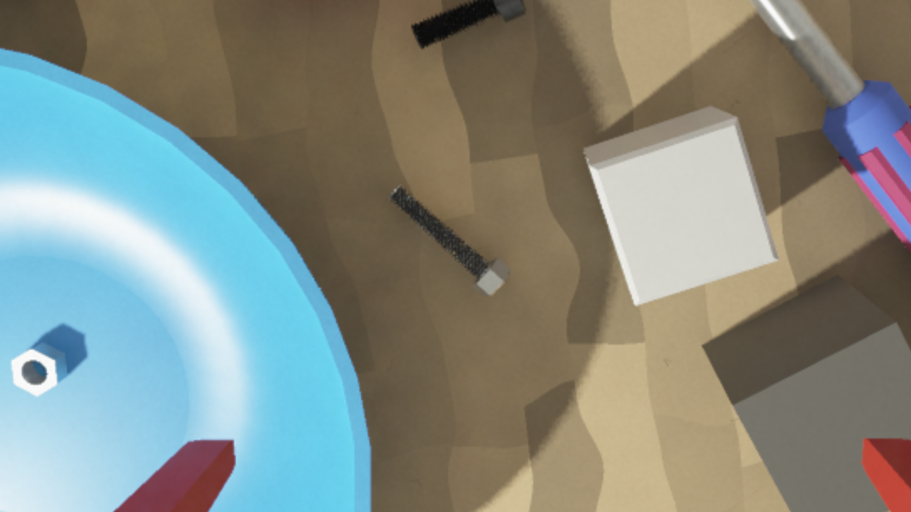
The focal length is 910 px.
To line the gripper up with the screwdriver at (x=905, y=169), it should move 0.074 metres to the right and 0.029 metres up.
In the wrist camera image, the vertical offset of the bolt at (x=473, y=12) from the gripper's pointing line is 0.060 metres up.
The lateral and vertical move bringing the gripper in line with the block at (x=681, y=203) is 0.026 metres to the right and 0.024 metres up.
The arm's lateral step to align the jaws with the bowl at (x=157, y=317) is 0.089 metres to the left.
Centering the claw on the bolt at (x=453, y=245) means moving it 0.021 metres to the left and 0.010 metres up.
